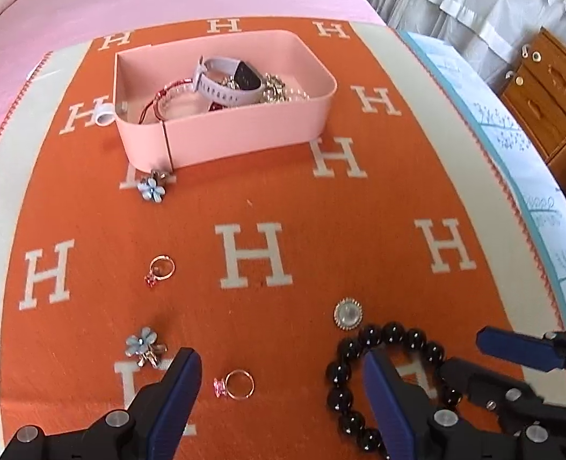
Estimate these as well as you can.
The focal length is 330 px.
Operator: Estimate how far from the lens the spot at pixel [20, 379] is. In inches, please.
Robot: 5.8 inches
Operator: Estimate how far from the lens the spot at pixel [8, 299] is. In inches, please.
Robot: 6.8 inches
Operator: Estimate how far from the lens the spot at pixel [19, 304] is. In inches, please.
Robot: 6.8 inches
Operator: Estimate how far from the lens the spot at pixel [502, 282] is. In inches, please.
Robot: 9.0 inches
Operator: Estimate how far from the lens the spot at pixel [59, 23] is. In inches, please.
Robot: 27.0 inches
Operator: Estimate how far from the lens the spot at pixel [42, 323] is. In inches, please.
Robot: 6.7 inches
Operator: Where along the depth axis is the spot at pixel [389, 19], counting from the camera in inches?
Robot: 55.2 inches
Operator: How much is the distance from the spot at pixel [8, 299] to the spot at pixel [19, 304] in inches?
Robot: 0.5 inches
